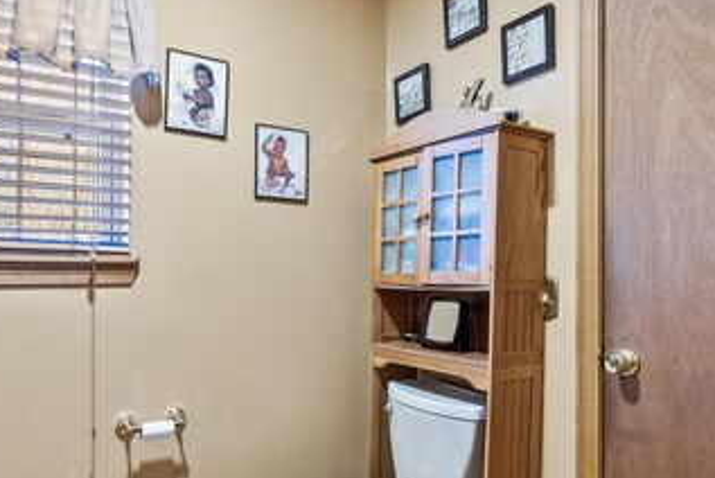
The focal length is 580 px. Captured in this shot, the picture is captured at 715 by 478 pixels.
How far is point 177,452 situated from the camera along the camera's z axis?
1.76 meters

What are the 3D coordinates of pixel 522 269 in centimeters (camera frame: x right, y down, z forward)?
(45, 10, 164)

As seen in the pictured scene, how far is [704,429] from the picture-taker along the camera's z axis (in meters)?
1.34

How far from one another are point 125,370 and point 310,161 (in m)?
0.96

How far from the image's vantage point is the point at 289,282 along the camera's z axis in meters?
2.05

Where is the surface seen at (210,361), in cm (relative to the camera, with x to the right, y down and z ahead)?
(-49, 41, 186)

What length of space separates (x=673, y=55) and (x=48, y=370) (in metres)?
1.82

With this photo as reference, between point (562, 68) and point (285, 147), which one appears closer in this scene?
point (562, 68)

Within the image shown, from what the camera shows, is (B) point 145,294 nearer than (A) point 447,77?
Yes

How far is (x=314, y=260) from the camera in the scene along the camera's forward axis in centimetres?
211

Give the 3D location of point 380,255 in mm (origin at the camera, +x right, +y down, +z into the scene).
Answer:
(74, 73, 2087)

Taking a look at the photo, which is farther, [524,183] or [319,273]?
[319,273]

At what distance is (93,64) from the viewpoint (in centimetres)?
172

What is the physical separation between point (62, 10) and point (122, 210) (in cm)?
56

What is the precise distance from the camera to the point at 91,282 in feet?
5.45

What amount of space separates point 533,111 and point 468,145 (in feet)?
0.82

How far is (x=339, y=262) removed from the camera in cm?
217

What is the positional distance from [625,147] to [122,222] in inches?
55.6

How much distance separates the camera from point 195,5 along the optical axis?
1.94 m

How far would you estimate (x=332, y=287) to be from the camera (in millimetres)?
2145

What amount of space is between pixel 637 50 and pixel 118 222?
1.48m
